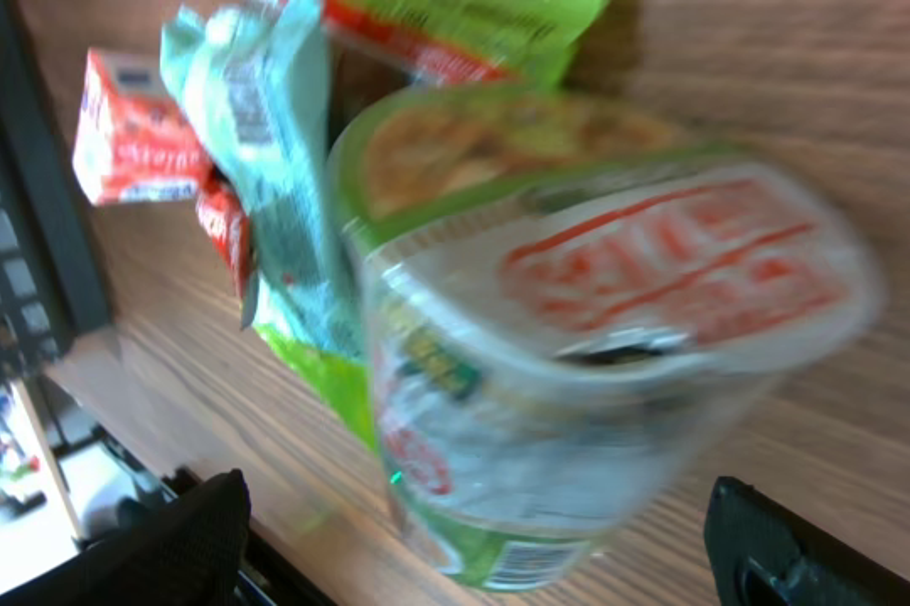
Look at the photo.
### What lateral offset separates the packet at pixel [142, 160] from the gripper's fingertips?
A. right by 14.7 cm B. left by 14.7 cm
B

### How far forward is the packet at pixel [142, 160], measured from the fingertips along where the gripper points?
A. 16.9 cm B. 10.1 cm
A

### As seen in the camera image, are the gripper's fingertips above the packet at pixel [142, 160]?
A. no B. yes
A

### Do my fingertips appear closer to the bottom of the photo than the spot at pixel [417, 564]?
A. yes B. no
B

